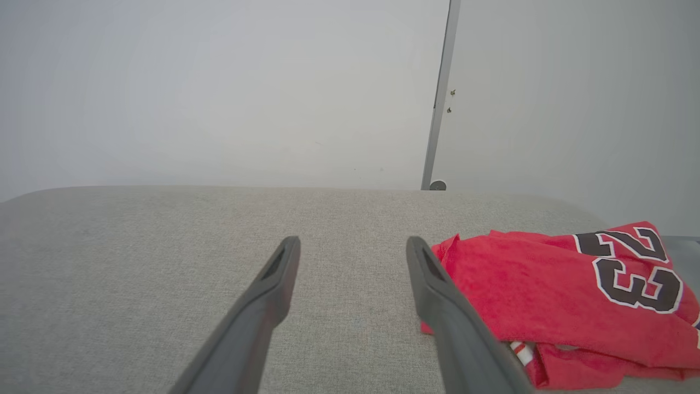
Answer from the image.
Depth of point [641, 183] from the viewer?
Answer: 67.1 cm
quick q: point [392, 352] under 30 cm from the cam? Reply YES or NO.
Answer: YES
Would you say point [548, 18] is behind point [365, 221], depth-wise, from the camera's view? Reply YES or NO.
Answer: YES
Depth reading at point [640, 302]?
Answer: 21.5 cm
